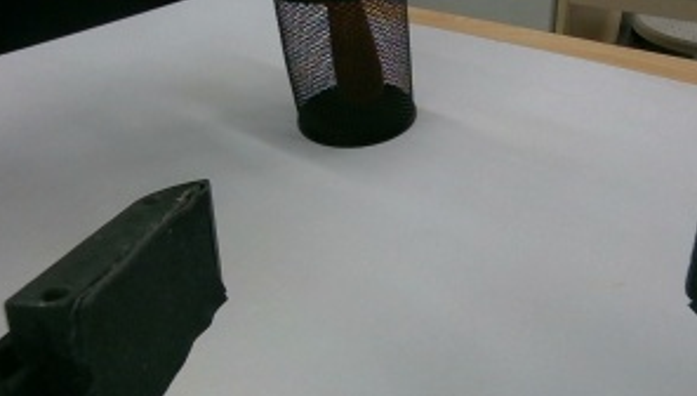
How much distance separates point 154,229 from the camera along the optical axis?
0.242ft

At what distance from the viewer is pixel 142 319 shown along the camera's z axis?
2.78 inches

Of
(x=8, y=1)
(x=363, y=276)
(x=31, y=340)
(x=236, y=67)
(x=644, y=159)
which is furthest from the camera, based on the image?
(x=8, y=1)

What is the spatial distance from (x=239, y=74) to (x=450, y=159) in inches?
8.80

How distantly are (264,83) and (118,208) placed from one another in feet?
0.55

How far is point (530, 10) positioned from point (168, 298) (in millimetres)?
1568

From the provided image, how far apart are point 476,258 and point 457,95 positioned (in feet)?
0.56

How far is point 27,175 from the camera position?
348mm

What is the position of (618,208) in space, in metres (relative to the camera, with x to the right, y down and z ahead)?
(0.142, 0.006, 0.255)

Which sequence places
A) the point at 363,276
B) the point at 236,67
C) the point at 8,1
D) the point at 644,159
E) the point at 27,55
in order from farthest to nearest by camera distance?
the point at 8,1
the point at 27,55
the point at 236,67
the point at 644,159
the point at 363,276

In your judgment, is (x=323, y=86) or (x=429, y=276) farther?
(x=323, y=86)

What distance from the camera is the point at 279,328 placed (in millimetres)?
225

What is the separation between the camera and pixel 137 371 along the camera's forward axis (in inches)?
2.76

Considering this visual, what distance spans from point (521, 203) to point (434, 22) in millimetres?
338

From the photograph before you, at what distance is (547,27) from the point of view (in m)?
1.42

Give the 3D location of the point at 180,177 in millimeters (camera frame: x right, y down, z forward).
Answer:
(-102, -13, 326)

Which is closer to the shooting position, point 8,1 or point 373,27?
point 373,27

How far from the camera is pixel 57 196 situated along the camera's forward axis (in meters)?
0.33

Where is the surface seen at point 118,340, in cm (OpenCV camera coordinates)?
(-2.8, 1.7, 6.6)

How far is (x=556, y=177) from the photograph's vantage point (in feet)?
0.93

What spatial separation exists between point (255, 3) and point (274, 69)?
0.21 metres

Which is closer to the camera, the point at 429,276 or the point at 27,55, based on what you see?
the point at 429,276

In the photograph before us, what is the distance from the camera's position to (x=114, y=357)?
0.215 ft
